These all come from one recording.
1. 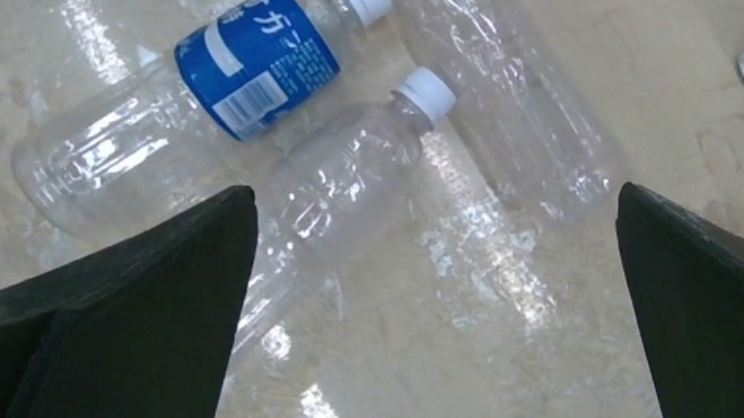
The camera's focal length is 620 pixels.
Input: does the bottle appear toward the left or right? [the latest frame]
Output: left
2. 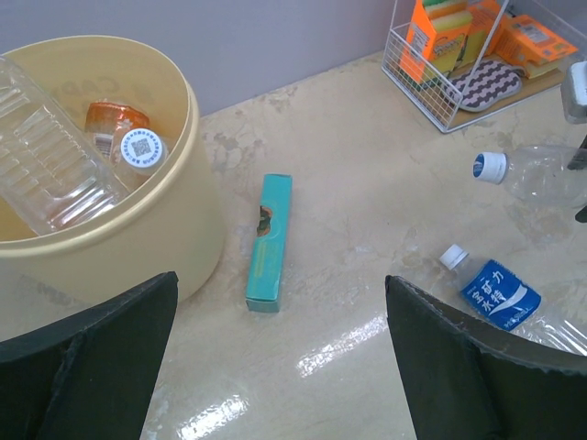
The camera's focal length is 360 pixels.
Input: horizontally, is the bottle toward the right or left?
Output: right
